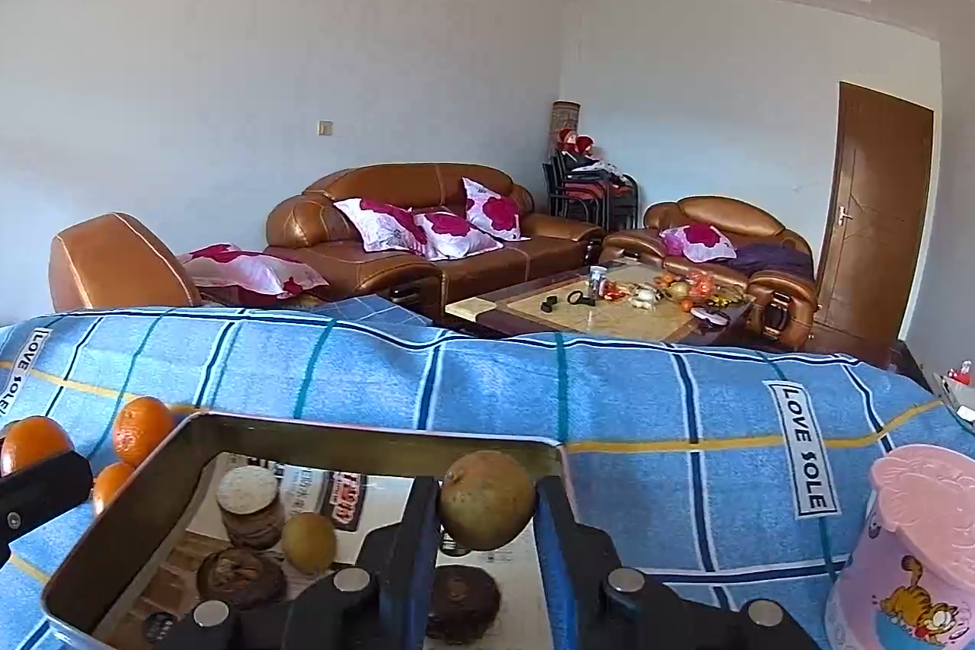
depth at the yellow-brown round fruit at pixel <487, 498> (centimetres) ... 11
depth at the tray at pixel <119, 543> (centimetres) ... 15
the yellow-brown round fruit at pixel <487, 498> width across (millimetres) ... 23
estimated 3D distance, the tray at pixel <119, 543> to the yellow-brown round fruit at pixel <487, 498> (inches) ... 7
